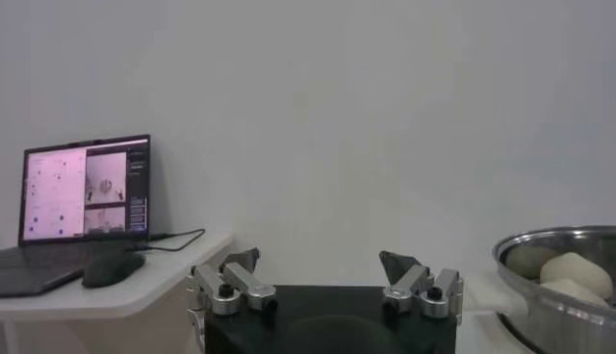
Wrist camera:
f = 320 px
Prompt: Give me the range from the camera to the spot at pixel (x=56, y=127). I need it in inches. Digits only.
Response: 32.6

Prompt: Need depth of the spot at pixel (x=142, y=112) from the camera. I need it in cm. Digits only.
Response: 77.7

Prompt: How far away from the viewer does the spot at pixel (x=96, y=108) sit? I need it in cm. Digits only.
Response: 80.0

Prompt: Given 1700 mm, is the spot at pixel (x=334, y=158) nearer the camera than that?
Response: yep

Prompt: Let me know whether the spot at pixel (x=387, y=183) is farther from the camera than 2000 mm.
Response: nope

